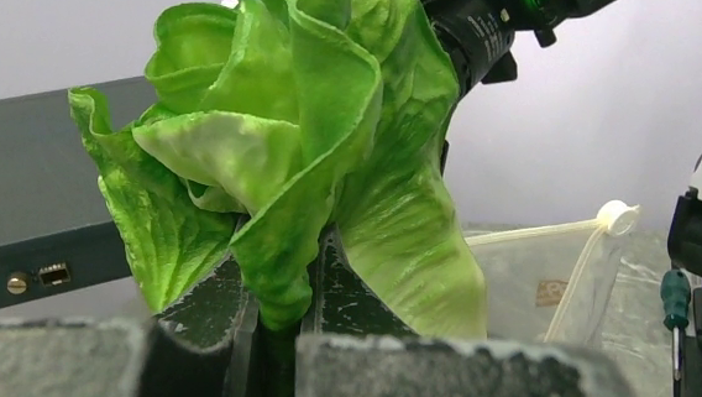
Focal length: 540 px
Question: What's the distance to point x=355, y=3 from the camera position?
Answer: It's roughly 12.2 centimeters from the lens.

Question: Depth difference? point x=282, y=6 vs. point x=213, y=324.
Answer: Something like 3.9 centimeters.

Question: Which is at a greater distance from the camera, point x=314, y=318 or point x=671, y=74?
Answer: Farther: point x=671, y=74

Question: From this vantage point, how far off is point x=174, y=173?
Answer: 13.0 centimeters from the camera.

